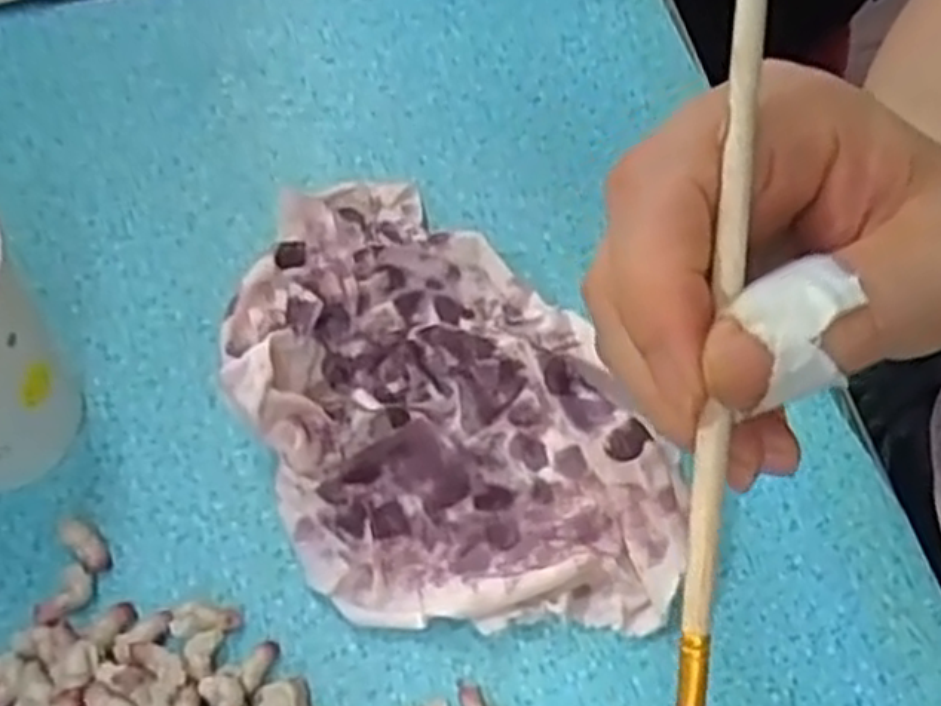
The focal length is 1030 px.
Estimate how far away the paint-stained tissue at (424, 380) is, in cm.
33.3
